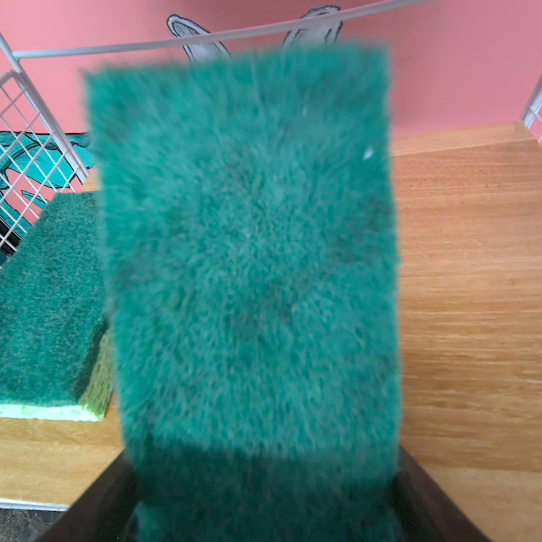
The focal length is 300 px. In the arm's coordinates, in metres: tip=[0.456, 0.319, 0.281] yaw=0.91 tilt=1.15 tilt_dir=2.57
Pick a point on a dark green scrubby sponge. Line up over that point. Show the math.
Dark green scrubby sponge: pixel (247, 200)
Spot straight below the gripper: (264, 463)
Offset right in the image ~ 0.011 m, ignoring height (the point only appears left of the landing spot because of the viewpoint)
Offset up in the image ~ 0.031 m
Image right, in the arm's axes = (cos(yaw), sin(yaw)) = (cos(0.91), sin(0.91)) = (0.614, 0.790)
Image up, in the arm's axes = (-sin(yaw), cos(yaw)) = (-0.790, 0.614)
Move = offset right * image right + offset up * image up = 0.011 * (0.614, 0.790) + 0.031 * (-0.790, 0.614) = (-0.018, 0.028) m
Goal = tip + move = (0.456, 0.319) + (-0.018, 0.028) = (0.438, 0.347) m
Distance to move = sqrt((-0.018)**2 + 0.028**2) = 0.033 m
Lined up before moving (within 0.02 m)? 0.033 >= 0.02, so no
